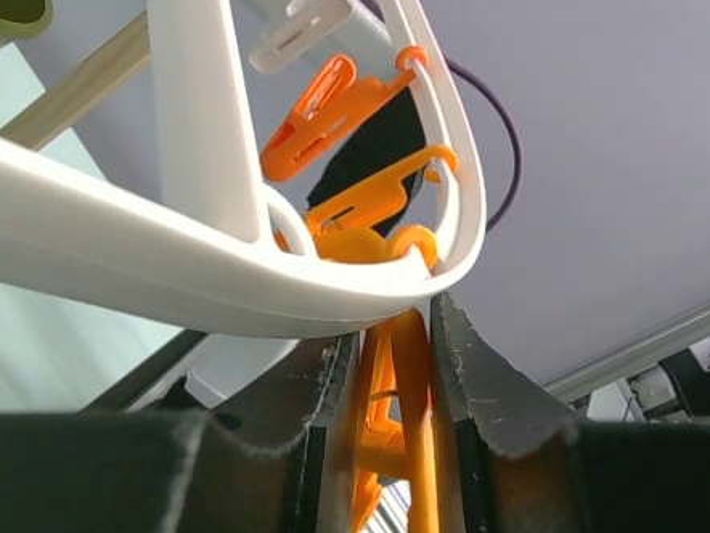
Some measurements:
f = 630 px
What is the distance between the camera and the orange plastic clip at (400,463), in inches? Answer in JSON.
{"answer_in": 5.1}

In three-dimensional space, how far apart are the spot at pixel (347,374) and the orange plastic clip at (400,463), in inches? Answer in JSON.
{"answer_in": 1.7}

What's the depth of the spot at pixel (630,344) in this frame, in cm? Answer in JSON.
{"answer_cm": 79.1}

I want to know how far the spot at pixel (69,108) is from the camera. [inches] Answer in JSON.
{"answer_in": 16.3}

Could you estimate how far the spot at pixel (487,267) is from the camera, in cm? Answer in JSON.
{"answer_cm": 78.9}

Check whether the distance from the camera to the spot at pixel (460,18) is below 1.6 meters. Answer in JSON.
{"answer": true}

